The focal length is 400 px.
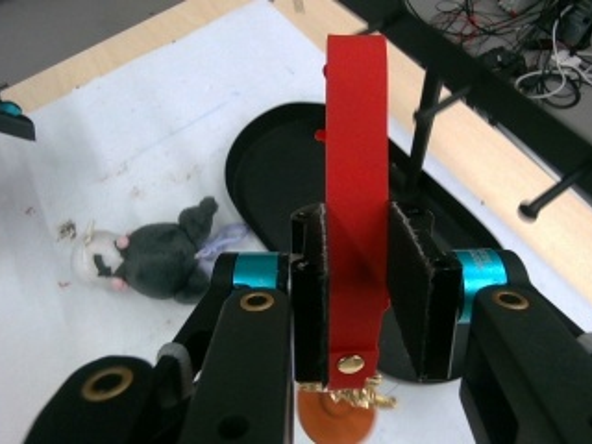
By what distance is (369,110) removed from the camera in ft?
0.331

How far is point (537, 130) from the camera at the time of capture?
186 mm

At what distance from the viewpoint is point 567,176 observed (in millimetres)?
176

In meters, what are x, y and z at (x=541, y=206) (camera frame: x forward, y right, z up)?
(0.169, 0.106, 0.007)

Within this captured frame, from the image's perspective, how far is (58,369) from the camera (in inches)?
13.59

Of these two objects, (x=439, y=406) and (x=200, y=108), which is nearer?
(x=439, y=406)

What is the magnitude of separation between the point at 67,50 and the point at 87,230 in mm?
1446

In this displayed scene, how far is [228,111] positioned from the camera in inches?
17.70

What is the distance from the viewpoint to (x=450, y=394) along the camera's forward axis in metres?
0.302

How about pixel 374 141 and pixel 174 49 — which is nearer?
pixel 374 141

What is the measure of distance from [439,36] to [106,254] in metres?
0.284

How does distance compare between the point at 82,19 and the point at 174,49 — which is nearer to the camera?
the point at 174,49

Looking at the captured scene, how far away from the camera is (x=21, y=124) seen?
371mm

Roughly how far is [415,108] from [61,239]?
0.392 m

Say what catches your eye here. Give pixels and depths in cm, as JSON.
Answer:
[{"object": "dark-and-white plush toy", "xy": [154, 252], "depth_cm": 32.3}, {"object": "crossbar", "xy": [481, 95], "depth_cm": 20.2}, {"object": "black oval tray", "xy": [282, 152], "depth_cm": 41.5}]

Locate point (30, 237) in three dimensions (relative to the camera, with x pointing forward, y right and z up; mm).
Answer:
(405, -260, -15)

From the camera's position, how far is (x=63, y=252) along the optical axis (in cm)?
39.4

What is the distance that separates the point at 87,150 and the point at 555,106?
1243mm
